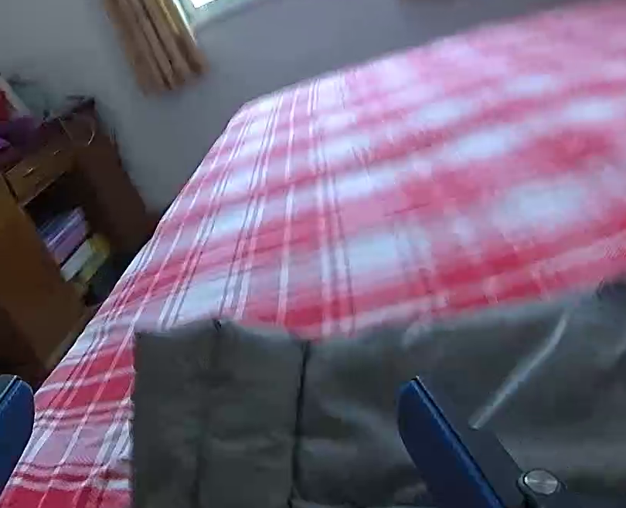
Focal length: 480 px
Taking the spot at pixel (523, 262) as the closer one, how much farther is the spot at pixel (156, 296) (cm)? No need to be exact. ~14 centimeters.
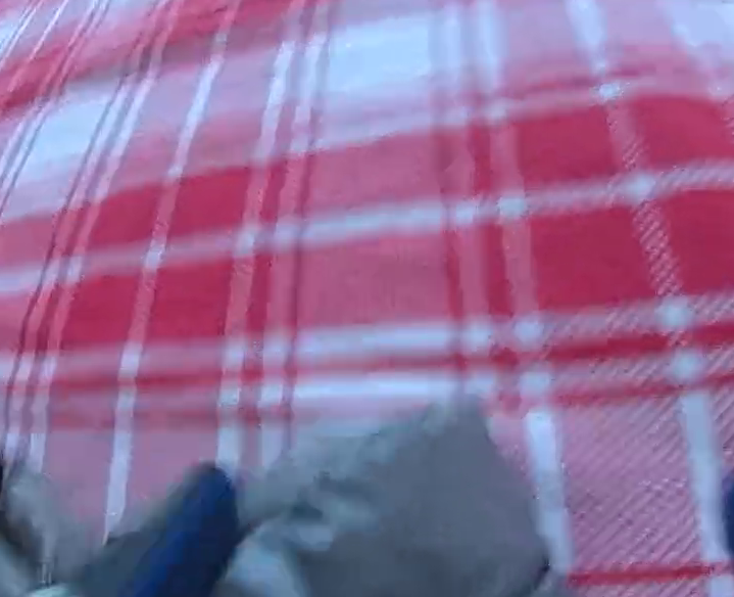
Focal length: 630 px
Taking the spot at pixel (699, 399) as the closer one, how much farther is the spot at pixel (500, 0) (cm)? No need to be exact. ~10 centimeters.
